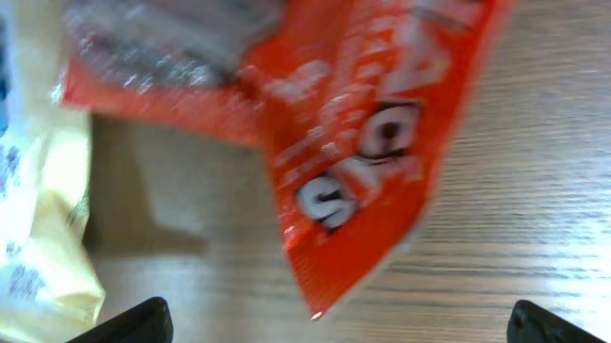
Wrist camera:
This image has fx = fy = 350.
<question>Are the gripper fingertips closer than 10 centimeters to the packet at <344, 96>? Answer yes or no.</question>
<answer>Yes.</answer>
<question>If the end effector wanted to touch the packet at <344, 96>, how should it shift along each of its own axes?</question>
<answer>0.2 centimeters to the right, then 5.4 centimeters up, then 3.1 centimeters forward.</answer>
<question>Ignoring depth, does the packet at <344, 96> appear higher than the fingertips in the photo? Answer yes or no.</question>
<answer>Yes.</answer>
